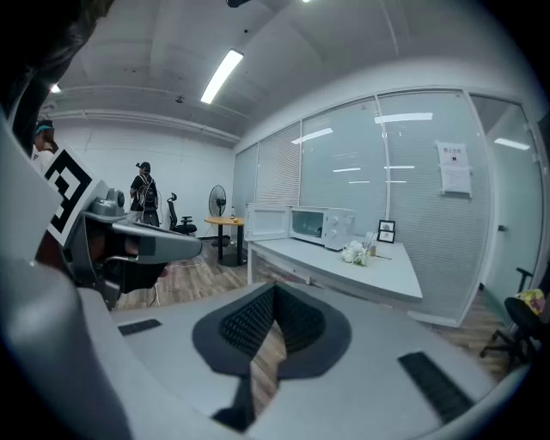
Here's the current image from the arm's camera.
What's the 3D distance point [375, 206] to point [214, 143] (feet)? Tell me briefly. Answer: Best guess: 12.1 ft.
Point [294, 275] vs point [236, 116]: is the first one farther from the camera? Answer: nope
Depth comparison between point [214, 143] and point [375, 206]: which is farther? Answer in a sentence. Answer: Point [214, 143] lies farther out.
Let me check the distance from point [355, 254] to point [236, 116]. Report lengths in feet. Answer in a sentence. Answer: My estimate is 12.3 ft.
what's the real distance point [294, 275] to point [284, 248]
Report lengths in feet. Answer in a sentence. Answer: My estimate is 4.3 ft.
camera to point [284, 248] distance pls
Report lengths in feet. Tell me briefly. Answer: Roughly 2.5 ft from the viewpoint.
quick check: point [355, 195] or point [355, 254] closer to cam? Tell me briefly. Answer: Looks like point [355, 254].
